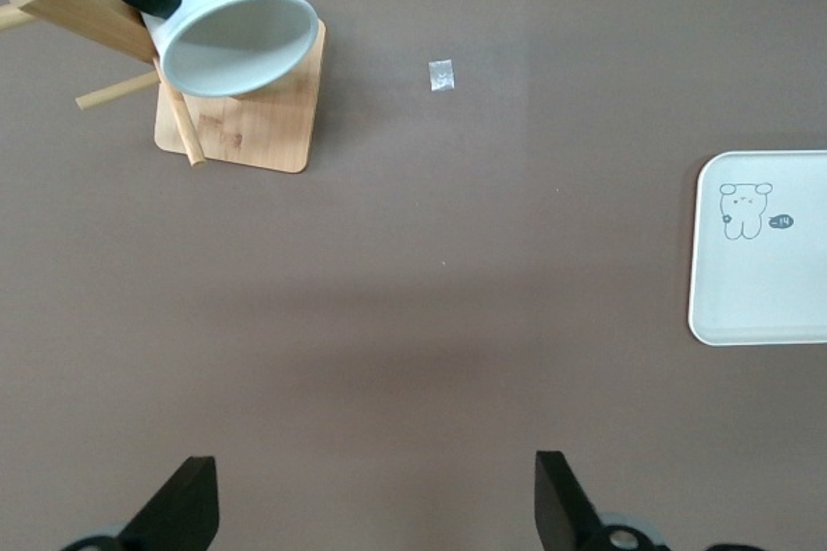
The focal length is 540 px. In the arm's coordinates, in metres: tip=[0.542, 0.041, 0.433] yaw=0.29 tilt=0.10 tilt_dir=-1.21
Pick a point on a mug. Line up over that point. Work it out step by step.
Mug: at (216, 6)
Going straight down, the gripper lands at: (401, 244)
Offset right in the image ≈ -0.085 m
Offset up in the image ≈ 0.170 m
Image right, in the arm's axes = (cos(yaw), sin(yaw)) = (cos(0.29), sin(0.29)) = (0.958, 0.286)
Image up, in the arm's axes = (-sin(yaw), cos(yaw)) = (-0.286, 0.958)
Move = offset right × image right + offset up × image up = -0.085 × (0.958, 0.286) + 0.170 × (-0.286, 0.958) = (-0.130, 0.139) m
New position = tip + move = (0.542, 0.041) + (-0.130, 0.139) = (0.412, 0.180) m
Distance to move = √((-0.130)² + 0.139²) = 0.190 m
Lined up to begin with (within 0.02 m)? 0.190 ≥ 0.02, so no
